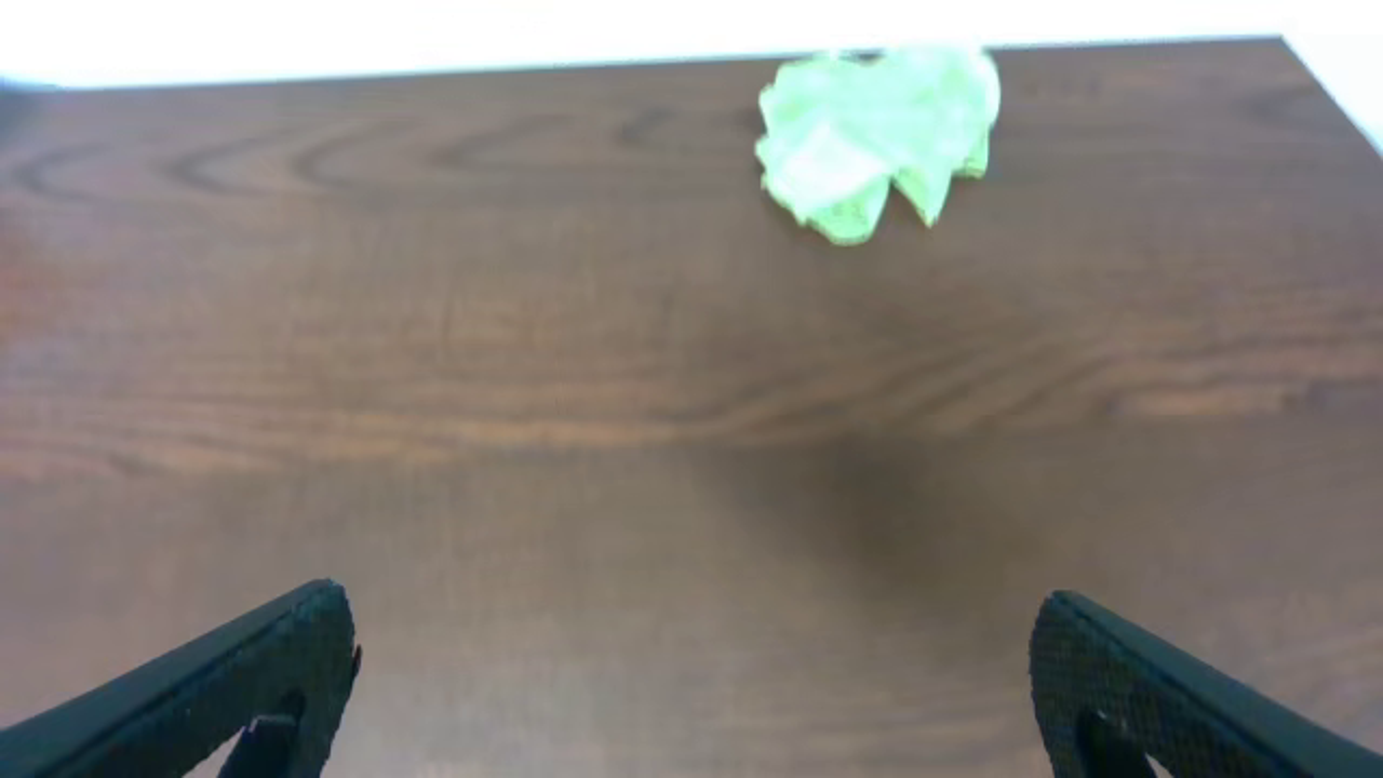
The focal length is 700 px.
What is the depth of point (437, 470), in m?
0.385
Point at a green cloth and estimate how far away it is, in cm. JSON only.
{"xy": [880, 119], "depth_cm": 48.0}
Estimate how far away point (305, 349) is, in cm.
42.6
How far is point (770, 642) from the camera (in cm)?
33.6
